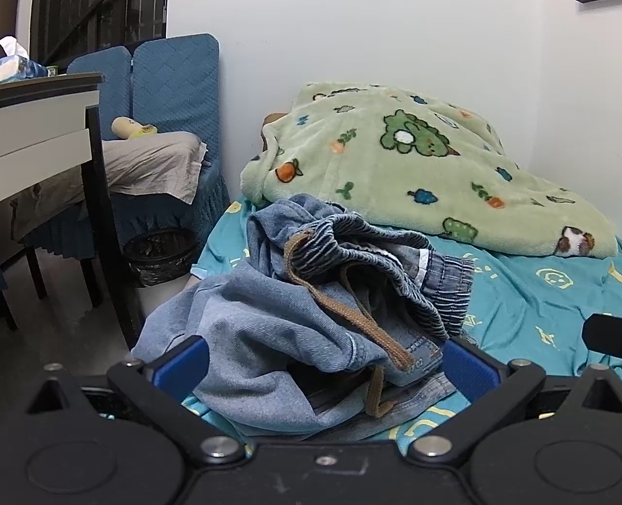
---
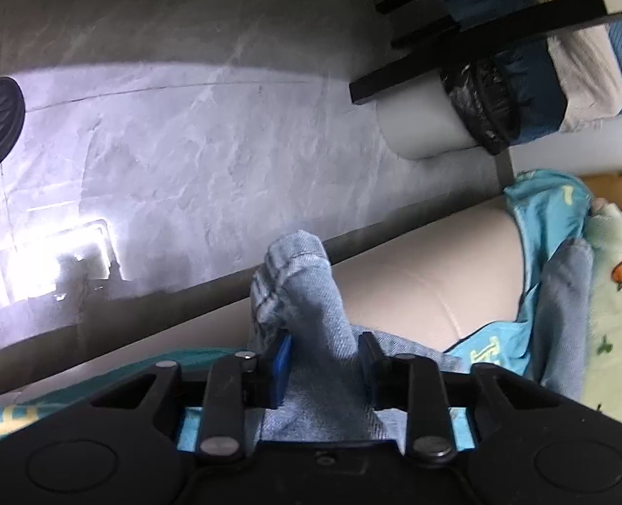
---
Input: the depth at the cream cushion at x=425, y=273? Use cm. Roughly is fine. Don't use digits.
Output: twenty-eight centimetres
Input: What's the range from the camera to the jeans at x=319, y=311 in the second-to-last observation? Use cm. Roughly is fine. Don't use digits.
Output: twenty-two centimetres
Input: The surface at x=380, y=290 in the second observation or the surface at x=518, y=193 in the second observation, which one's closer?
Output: the surface at x=380, y=290 in the second observation
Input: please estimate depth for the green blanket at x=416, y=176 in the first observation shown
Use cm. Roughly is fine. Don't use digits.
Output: seventy-two centimetres
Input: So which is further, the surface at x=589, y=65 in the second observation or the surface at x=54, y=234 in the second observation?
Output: the surface at x=589, y=65 in the second observation
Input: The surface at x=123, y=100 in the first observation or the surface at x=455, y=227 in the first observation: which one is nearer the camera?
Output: the surface at x=455, y=227 in the first observation
